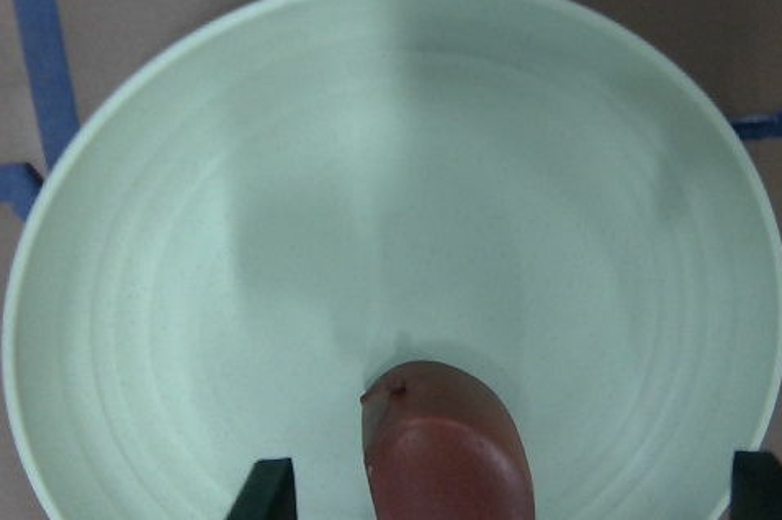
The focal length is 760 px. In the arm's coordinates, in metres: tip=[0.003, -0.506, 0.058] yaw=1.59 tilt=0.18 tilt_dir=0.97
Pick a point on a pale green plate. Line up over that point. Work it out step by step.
Pale green plate: at (373, 172)
Where the gripper would land: (481, 410)
Error right in the picture: about -0.023 m
Error up in the picture: about 0.057 m
Picture right, in the arm's axes = (cos(yaw), sin(yaw)) = (cos(1.59), sin(1.59)) = (-0.019, 1.000)
Picture up, in the arm's axes = (-sin(yaw), cos(yaw)) = (-1.000, -0.019)
Move = error right * picture right + error up * picture up = -0.023 * (-0.019, 1.000) + 0.057 * (-1.000, -0.019) = (-0.057, -0.024) m
Goal = tip + move = (0.003, -0.506) + (-0.057, -0.024) = (-0.054, -0.530) m
Distance to move = sqrt((-0.057)^2 + (-0.024)^2) = 0.062 m
Lined up before moving (within 0.02 m)? 0.062 >= 0.02, so no
